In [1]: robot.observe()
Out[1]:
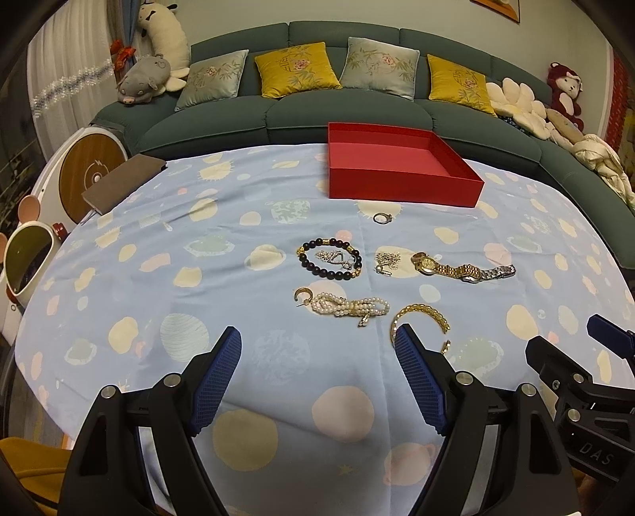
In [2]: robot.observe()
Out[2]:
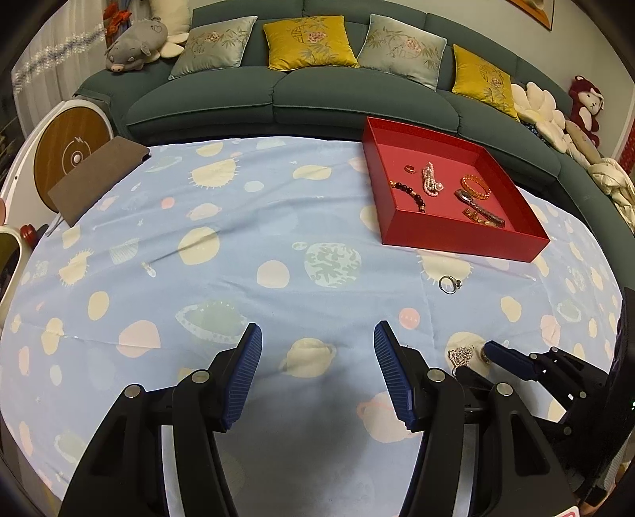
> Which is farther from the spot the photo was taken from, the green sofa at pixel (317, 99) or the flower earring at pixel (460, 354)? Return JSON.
{"answer": "green sofa"}
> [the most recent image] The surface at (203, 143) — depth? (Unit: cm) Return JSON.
{"answer_cm": 35.1}
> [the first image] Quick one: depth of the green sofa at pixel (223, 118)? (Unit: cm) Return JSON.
{"answer_cm": 86.9}
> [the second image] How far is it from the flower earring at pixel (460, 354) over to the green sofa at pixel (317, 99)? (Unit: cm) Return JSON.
{"answer_cm": 84.1}
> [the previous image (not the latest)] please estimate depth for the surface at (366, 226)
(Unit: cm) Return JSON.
{"answer_cm": 29.5}
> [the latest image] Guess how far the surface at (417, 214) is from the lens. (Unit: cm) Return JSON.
{"answer_cm": 20.6}
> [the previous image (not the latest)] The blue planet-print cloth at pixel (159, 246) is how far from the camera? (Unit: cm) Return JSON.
{"answer_cm": 28.3}
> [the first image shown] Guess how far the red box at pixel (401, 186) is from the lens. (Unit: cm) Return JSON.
{"answer_cm": 31.4}
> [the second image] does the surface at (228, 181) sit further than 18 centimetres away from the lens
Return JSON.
{"answer": true}
